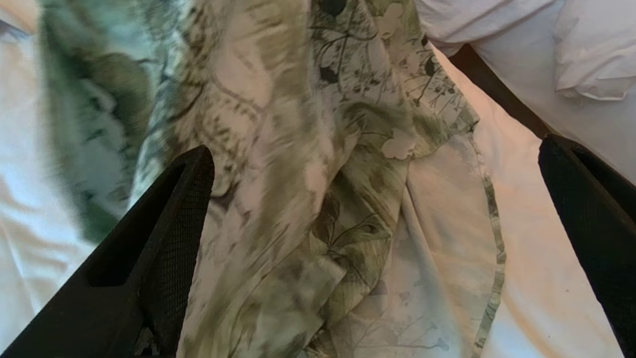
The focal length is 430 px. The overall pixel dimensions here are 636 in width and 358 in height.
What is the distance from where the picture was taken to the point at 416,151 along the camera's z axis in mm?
423

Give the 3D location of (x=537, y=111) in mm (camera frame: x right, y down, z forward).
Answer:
(527, -163, 978)

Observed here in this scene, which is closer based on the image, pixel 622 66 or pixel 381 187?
pixel 381 187

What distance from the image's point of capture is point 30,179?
40.3cm

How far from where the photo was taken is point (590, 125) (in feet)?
2.949

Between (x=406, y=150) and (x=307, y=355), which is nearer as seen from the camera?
(x=307, y=355)

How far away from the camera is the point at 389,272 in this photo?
0.351m

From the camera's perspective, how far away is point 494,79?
1074mm

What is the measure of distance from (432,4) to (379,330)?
92.5cm

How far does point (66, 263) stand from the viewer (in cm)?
36.2

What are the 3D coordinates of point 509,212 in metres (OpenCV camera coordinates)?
(0.199, 0.034, 0.427)

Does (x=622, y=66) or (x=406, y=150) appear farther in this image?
(x=622, y=66)

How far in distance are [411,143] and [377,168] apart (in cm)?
5.2

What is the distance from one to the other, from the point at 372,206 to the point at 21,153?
1.116 ft

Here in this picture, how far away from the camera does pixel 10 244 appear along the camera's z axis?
1.194ft

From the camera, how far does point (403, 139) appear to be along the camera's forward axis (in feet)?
1.297

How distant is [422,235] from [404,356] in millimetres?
99
